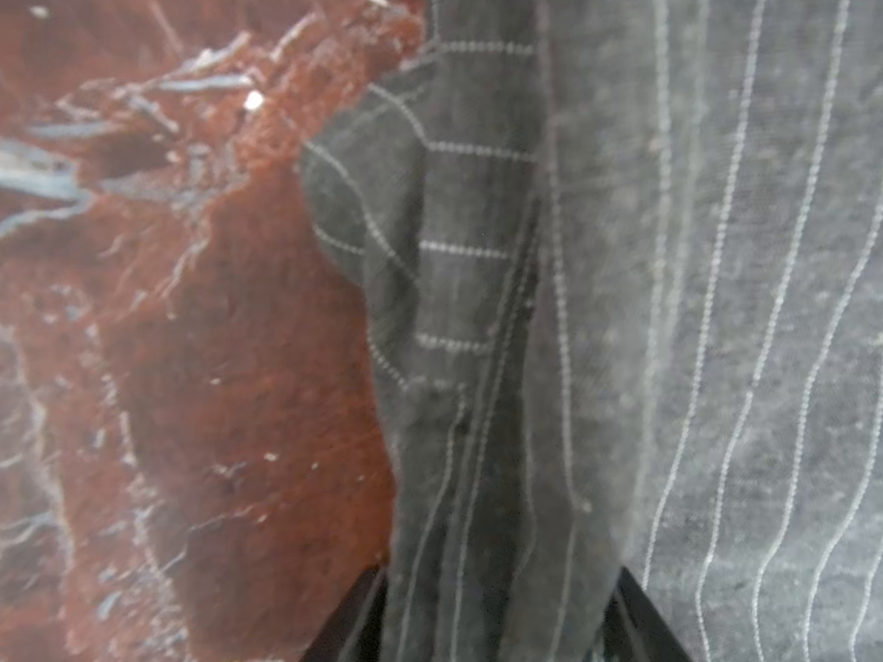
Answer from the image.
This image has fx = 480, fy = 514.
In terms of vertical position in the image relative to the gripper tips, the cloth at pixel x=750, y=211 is further up.
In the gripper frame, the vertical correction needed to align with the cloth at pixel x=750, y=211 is 7 cm up.
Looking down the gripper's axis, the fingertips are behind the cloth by 1 cm.
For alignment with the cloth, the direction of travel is right.
